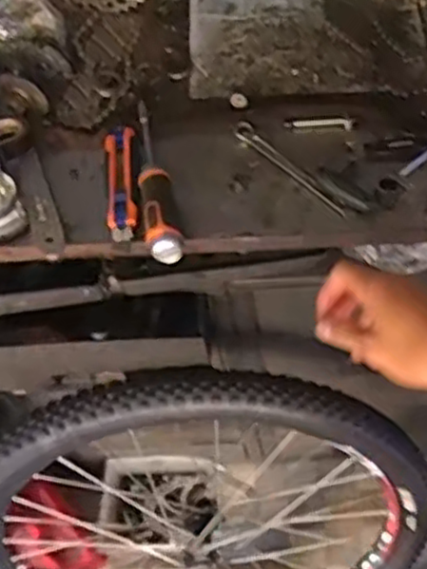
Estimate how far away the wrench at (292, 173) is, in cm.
76.4
